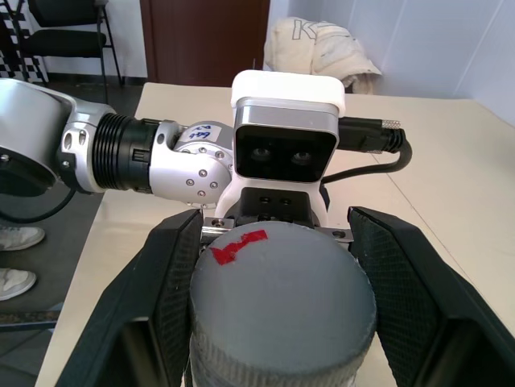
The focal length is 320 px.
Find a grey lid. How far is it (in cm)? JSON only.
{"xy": [286, 310], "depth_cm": 7.3}
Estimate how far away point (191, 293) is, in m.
0.077
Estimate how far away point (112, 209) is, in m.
0.379
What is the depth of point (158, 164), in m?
0.209
